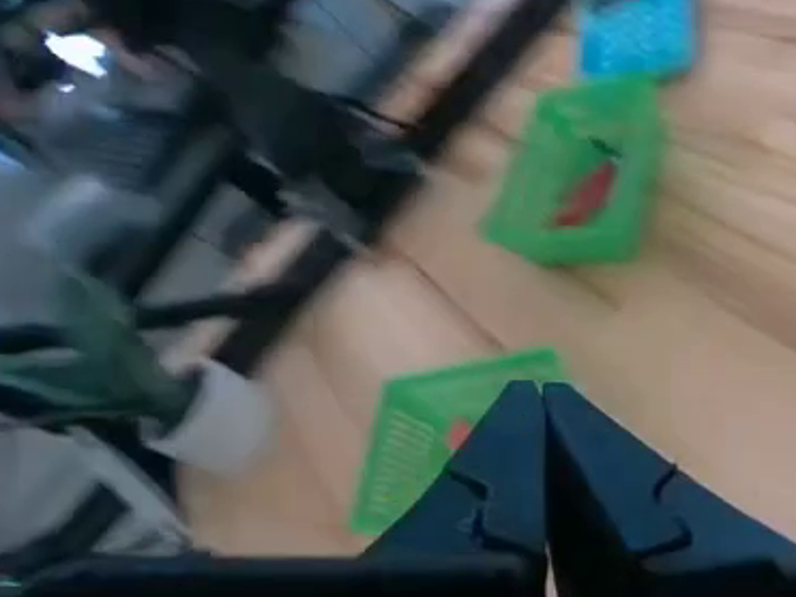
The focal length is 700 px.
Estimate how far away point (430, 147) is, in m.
0.750
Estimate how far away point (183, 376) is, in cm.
66.2
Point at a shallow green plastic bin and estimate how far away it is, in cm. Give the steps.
Location: (606, 110)
Edges: (547, 262), (633, 77)
Span in the image = sqrt((633 - 547)^2 + (262 - 77)^2) = 204 px
Physical span ≈ 16.0 cm
Depth = focal length * physical span / span in the image = 700 * 16.0 / 204 = 54.9 cm
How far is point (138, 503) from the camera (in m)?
0.667
